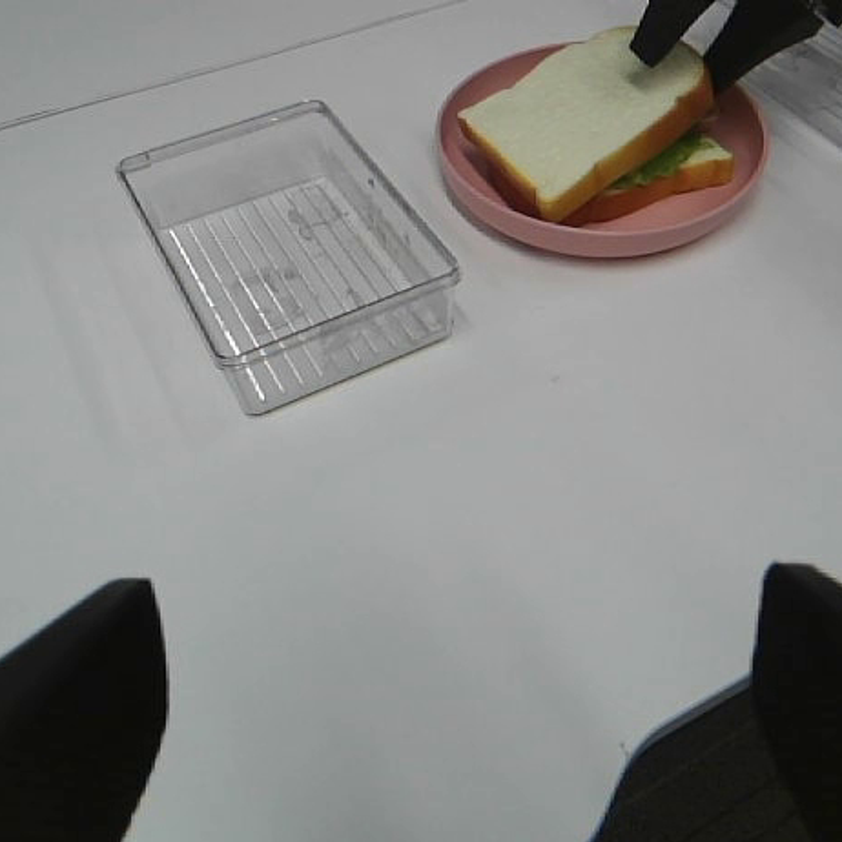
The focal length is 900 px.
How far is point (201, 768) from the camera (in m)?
0.350
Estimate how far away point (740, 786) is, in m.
1.073
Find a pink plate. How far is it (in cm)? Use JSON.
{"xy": [669, 223], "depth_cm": 54.9}
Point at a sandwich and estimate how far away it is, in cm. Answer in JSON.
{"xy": [593, 137], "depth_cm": 53.4}
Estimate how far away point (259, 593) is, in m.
0.398
